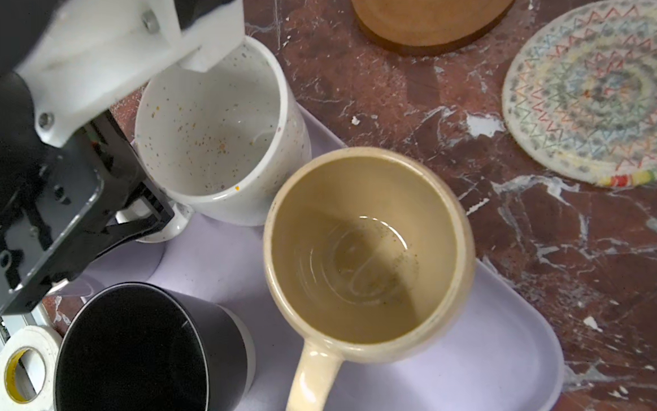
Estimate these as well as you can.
[request] Give me the depth of the surface at (587,190).
[reply] 26.2 cm
[request] The surface at (434,397): how much farther than the surface at (20,183)?
[reply] 13.3 cm
[request] Looking at this photo, what's the depth of the surface at (410,22)?
[reply] 28.8 cm
[request] what is distance between the surface at (361,128) and the surface at (117,295)
[reply] 19.4 cm
[request] In terms of depth, which comes first from the camera: the surface at (361,128) or the surface at (117,295)?
[reply] the surface at (117,295)
[request] what depth is the surface at (313,320) at
[reply] 17.9 cm
[request] Roughly how far is the surface at (20,183) from the surface at (410,22) in the actual scene?
[reply] 26.2 cm
